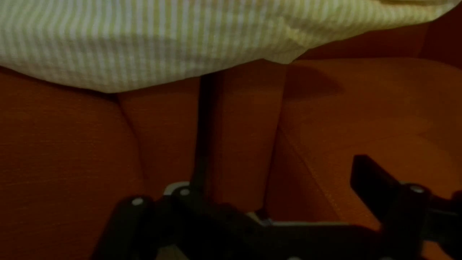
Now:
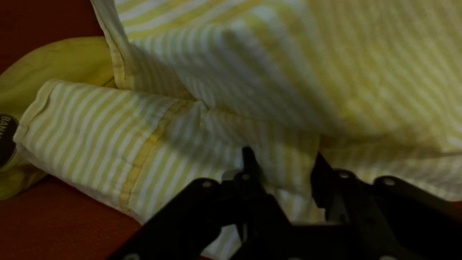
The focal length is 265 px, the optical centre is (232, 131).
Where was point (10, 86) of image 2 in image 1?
out of view
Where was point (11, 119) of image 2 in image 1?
out of view
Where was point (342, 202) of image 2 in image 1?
on the gripper
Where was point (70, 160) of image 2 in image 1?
out of view
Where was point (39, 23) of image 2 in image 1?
out of view
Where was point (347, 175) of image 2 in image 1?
on the gripper
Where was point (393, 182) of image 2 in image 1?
on the gripper
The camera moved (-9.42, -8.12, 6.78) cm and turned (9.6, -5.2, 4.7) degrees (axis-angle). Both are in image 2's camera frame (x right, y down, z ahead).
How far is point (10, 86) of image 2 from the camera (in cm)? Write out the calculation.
In image 1: out of view, so can't triangulate
Depth ≈ 22.2 cm
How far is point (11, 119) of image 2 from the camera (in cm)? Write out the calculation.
In image 1: out of view, so can't triangulate
Depth ≈ 22.9 cm
